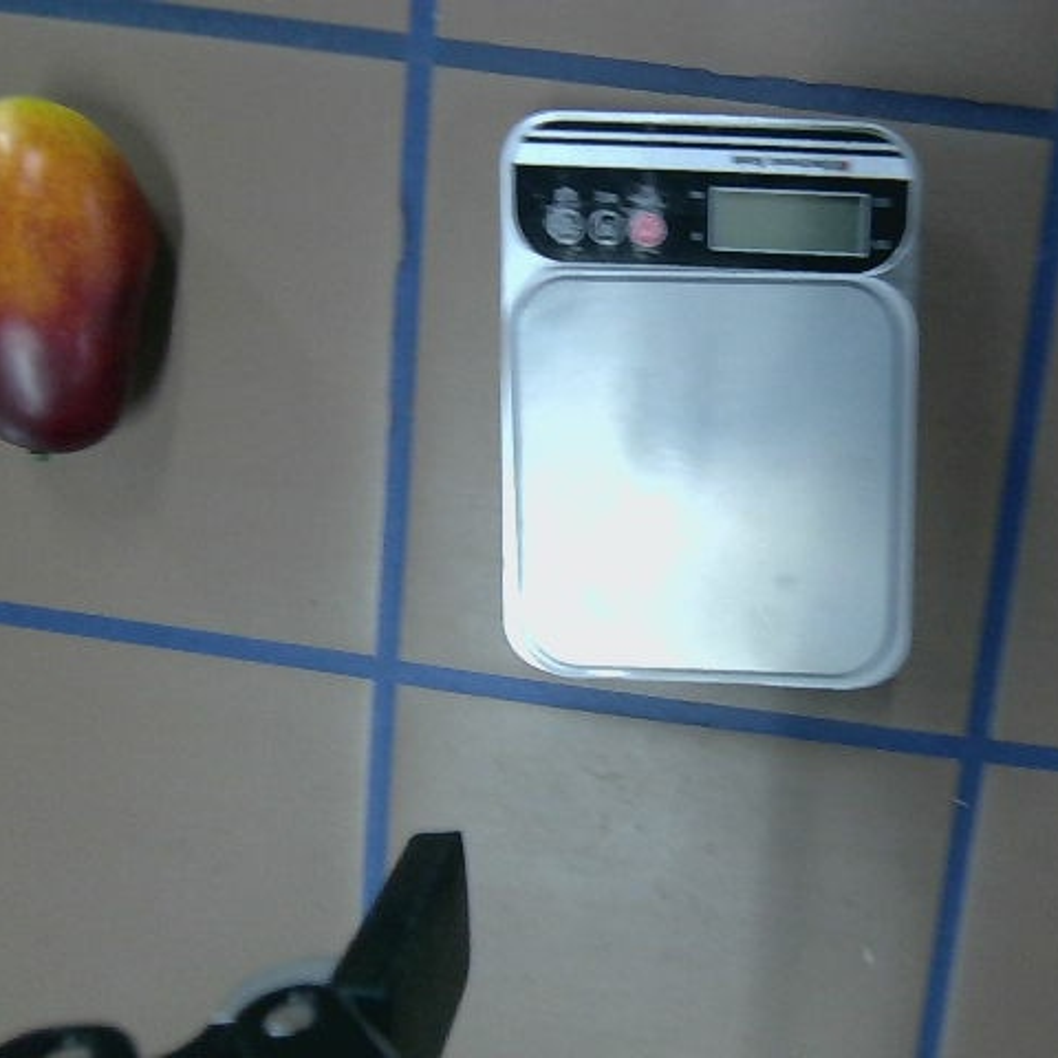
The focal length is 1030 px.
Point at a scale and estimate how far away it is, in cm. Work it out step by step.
Pixel: (706, 314)
Edges: (701, 680), (711, 118)
Apparent size = √((711 - 701)² + (680 - 118)²) = 562 px
Actual size ≈ 20.5 cm
Distance = focal length × actual size / apparent size = 1030 × 20.5 / 562 = 37.6 cm
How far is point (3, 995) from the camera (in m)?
0.463
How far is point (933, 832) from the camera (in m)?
0.437
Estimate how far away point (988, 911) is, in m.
0.444
